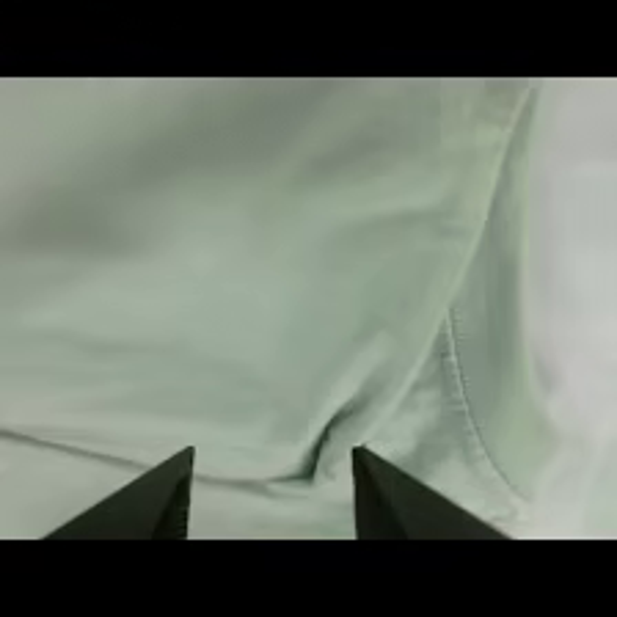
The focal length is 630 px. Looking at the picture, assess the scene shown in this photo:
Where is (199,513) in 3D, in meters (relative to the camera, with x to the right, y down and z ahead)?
(-0.030, 0.074, 0.274)

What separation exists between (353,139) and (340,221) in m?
0.027

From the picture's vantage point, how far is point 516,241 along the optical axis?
207 mm

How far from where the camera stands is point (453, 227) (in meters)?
0.210

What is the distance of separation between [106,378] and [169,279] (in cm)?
5.3

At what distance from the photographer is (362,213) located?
21.3 centimetres

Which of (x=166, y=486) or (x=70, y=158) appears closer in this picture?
(x=166, y=486)

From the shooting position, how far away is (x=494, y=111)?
0.637ft

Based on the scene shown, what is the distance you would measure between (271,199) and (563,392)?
4.85 inches

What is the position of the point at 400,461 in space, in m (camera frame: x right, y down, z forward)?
(0.052, 0.046, 0.245)

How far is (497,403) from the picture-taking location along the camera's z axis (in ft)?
0.754

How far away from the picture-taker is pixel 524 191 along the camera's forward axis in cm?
20.1

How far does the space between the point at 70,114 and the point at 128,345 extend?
0.284 ft

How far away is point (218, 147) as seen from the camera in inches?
8.30

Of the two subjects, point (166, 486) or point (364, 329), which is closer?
point (166, 486)

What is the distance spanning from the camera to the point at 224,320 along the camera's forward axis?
0.778 feet

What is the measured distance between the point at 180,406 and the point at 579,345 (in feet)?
0.489

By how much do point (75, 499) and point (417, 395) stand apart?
15.9 centimetres

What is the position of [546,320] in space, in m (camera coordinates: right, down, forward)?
(0.095, -0.007, 0.215)

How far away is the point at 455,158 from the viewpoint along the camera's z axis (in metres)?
0.201
